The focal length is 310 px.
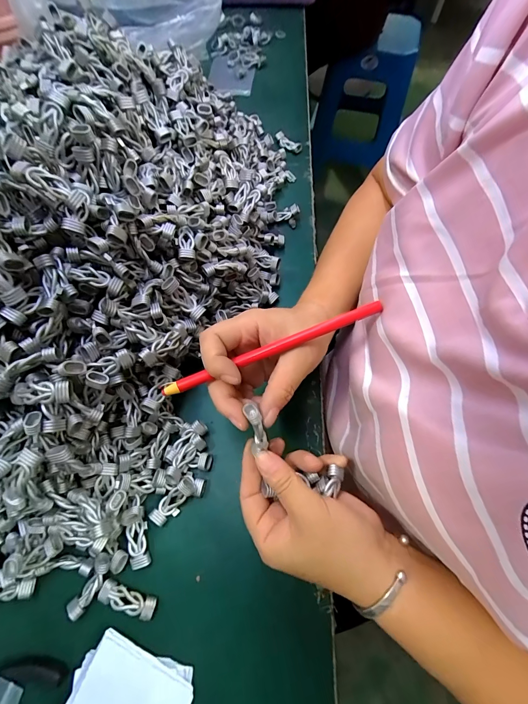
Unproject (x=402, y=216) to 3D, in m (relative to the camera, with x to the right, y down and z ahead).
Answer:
(0.096, -0.094, 0.218)

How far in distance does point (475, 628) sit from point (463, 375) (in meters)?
0.141

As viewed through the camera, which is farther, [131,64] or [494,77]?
[131,64]

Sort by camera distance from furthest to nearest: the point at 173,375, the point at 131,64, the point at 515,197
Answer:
the point at 131,64
the point at 173,375
the point at 515,197

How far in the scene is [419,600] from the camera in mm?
186

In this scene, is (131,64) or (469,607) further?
(131,64)

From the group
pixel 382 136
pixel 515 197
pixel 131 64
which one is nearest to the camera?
pixel 515 197

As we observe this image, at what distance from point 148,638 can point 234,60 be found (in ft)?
2.527

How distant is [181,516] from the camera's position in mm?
273

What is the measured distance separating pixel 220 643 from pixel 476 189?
0.357 meters

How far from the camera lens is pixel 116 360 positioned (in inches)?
9.46

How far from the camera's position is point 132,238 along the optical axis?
0.861 ft

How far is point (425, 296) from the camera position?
0.678 ft

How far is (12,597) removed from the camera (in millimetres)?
241

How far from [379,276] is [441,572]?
7.97 inches

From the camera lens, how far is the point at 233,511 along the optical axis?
28.0 cm

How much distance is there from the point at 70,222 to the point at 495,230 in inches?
10.93

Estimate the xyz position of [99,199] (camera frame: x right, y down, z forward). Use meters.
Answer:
(-0.137, -0.127, 0.261)

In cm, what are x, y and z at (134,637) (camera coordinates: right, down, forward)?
(-9.9, 21.7, 23.9)

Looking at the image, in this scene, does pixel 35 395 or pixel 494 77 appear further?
pixel 35 395

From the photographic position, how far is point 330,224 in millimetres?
1301

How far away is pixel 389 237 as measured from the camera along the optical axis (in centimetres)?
23.6

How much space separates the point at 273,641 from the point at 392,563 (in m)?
0.125
